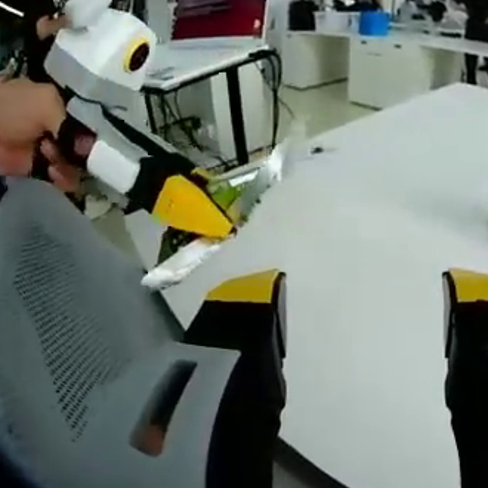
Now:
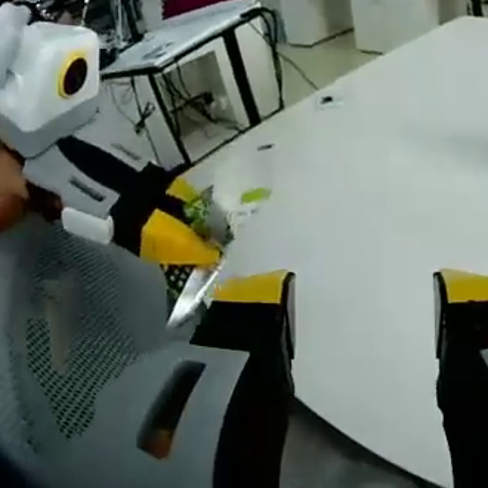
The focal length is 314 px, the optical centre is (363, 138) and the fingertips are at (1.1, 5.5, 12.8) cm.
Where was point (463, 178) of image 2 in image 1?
[440, 241]
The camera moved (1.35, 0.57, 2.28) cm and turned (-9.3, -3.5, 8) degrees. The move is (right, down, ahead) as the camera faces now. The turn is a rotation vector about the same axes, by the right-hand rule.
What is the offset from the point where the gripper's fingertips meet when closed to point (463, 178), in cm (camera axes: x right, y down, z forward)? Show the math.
Match in image 1: (440, 241)
Lens distortion: small
With the camera's turn undone = (440, 241) rotated by (9.3, 3.5, -8) degrees = (467, 176)
Parallax in x = 467 − 463 = 4 px, too small to triangulate
Depth by eye ≈ 34.2 cm
Right of the camera ≈ 11.4 cm
Down from the camera ≈ 4.5 cm
From the fingertips = (right, down, depth) − fingertips = (11.4, 4.5, 34.2) − (1.1, 5.5, 12.8) = (10.3, -1.0, 21.4) cm
Is that point where the fingertips would close? no
